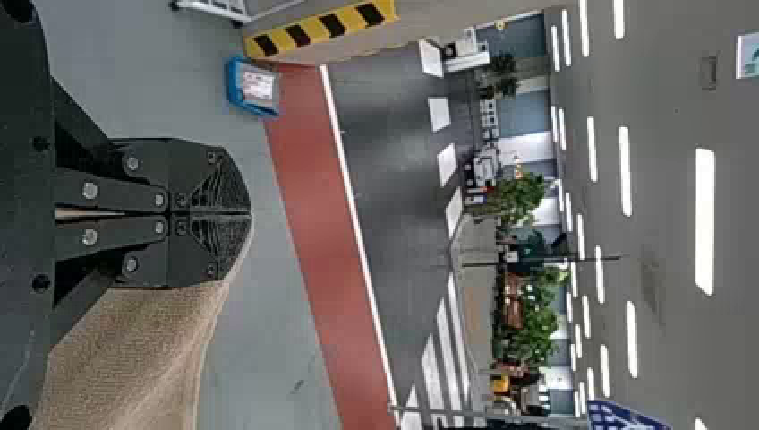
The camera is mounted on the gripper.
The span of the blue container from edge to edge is 0.23 metres.
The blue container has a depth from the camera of 1.80 metres.
